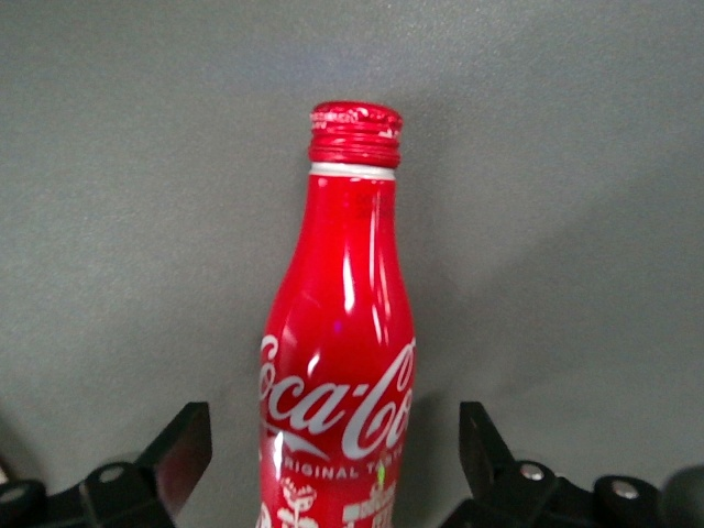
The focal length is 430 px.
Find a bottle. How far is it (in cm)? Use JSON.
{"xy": [338, 343], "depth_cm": 12.2}
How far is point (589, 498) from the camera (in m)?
0.094
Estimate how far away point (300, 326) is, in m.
0.125
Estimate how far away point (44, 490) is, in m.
0.095
